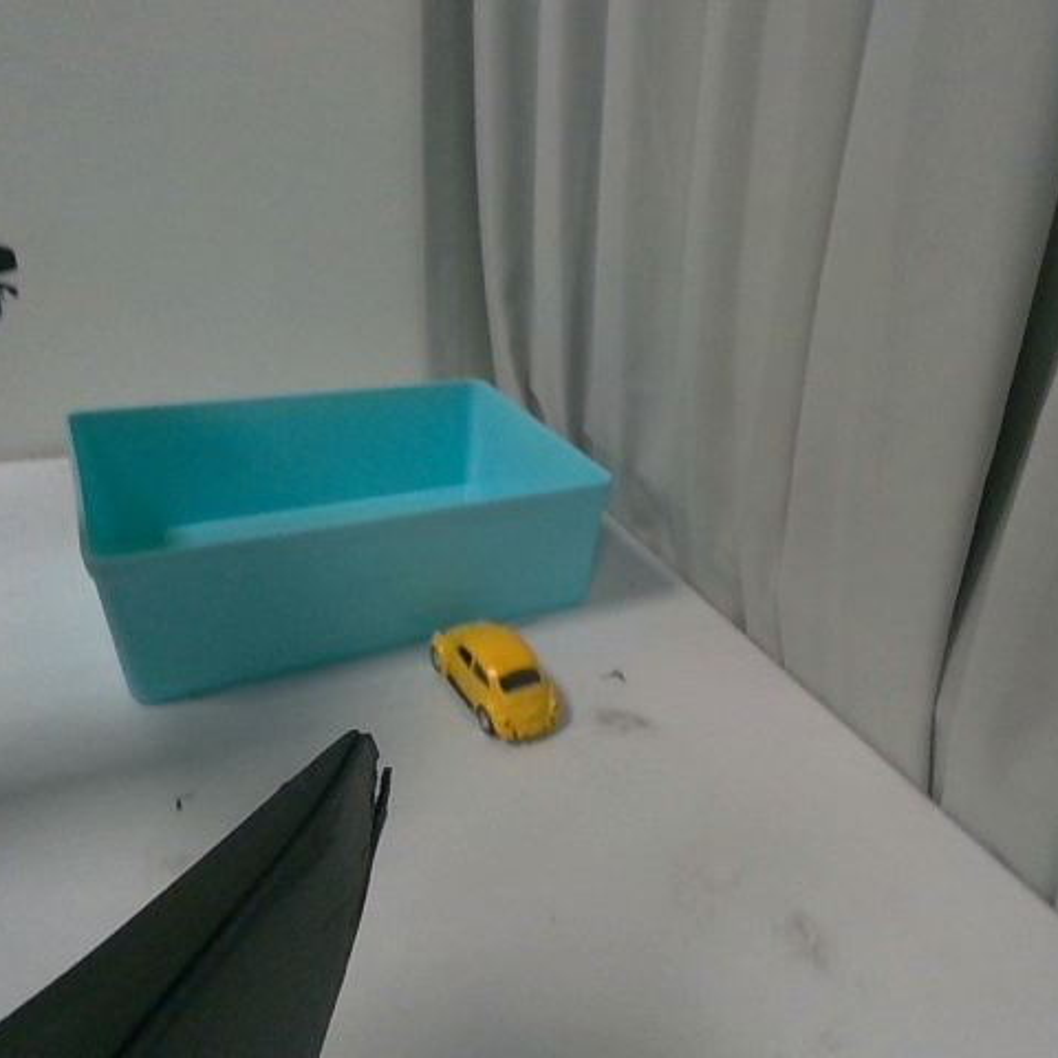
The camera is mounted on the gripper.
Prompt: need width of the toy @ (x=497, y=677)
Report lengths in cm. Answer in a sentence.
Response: The toy @ (x=497, y=677) is approximately 4.9 centimetres in width.

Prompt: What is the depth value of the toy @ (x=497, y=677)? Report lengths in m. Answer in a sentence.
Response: The toy @ (x=497, y=677) lies at roughly 0.501 metres from the camera.

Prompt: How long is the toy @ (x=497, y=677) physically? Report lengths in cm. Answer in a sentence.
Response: The estimated length of the toy @ (x=497, y=677) is 8.5 centimetres.

